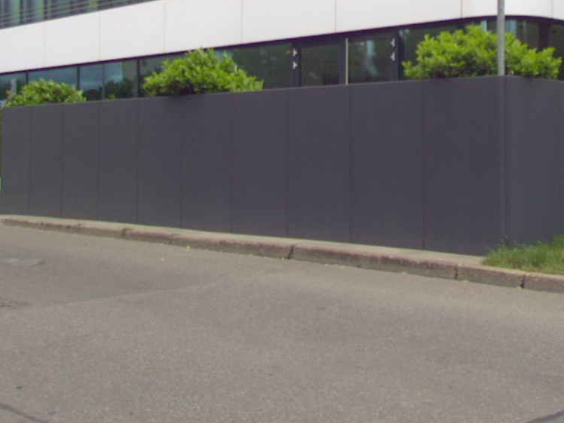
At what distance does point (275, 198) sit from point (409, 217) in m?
1.97

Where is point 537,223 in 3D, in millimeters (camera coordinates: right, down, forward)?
(2707, 127, 7859)

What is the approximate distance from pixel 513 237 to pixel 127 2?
14864 millimetres

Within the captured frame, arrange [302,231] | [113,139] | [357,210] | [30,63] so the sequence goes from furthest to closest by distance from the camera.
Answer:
[30,63]
[113,139]
[302,231]
[357,210]

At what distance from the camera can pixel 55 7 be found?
2243cm

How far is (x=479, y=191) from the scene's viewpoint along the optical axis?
777 cm

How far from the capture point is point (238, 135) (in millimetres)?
10031

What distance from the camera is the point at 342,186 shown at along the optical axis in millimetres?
8968

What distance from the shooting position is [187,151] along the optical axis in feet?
35.0

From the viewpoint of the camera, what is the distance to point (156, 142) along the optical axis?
11.1 metres

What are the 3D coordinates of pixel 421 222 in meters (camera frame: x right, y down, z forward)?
(1.55, 0.11, 8.26)

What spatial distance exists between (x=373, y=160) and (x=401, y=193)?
1.66 feet

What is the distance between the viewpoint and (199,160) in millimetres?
10558

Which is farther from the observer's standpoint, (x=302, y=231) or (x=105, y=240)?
(x=105, y=240)

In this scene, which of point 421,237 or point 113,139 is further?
point 113,139

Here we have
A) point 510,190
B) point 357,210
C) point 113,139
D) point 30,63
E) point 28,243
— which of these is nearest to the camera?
point 510,190

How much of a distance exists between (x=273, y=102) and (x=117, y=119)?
3.20m

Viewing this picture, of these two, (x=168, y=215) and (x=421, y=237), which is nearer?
(x=421, y=237)

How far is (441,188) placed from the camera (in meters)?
8.05

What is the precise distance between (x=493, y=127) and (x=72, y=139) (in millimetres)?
7474

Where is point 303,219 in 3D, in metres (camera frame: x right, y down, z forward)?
(0.27, 0.09, 9.36)

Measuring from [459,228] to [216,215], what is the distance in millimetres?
3696

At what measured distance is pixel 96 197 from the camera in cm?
1211
